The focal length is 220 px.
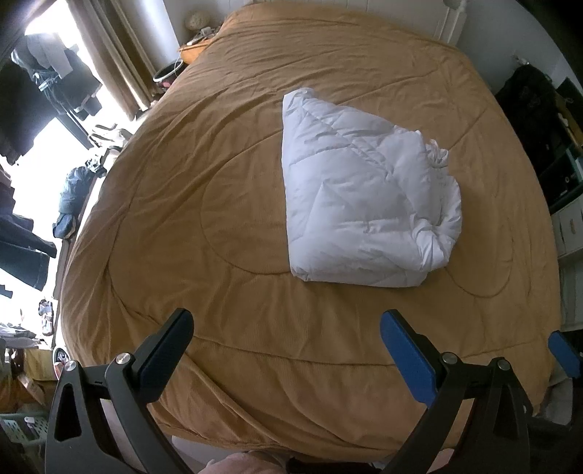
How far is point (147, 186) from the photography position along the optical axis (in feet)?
1.451

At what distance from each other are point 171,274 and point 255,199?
0.220 meters

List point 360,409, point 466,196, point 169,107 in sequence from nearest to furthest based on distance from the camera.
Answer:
point 360,409, point 466,196, point 169,107

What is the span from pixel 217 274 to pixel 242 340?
0.126 m

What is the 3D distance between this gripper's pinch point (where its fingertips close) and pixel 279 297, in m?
0.255

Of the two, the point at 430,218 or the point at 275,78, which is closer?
the point at 430,218

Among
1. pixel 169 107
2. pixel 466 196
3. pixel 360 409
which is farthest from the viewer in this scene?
pixel 169 107

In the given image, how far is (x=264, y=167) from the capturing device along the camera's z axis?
1.472ft

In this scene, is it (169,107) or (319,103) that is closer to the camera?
(319,103)

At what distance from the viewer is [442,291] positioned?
14.35 inches

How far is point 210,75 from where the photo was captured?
551 mm

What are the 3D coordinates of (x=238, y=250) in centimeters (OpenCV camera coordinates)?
(-9.2, 1.0, 40.0)

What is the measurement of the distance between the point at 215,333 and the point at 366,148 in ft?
1.327

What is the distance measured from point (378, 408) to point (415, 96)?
82.0cm

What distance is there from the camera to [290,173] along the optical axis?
0.377 meters

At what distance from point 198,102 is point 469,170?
2.534ft

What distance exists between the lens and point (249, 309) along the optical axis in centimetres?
37.3

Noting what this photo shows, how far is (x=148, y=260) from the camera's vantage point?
0.398 m

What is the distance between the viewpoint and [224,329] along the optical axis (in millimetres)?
359

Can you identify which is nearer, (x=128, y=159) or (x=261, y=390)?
(x=261, y=390)

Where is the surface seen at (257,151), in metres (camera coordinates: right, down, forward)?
(-0.070, -0.203, 0.459)

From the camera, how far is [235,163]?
17.74 inches

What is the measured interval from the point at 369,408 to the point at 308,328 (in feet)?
0.648

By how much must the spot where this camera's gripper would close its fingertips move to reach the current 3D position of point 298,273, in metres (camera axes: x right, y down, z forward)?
(0.016, 0.012, 0.234)

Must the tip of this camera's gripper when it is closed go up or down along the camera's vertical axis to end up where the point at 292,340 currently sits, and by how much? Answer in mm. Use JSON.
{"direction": "down", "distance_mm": 127}

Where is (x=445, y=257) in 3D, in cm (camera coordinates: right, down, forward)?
(24.9, 2.1, 29.7)

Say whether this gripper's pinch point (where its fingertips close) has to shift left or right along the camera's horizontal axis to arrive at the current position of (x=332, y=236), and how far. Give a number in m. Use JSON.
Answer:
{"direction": "right", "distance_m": 0.063}
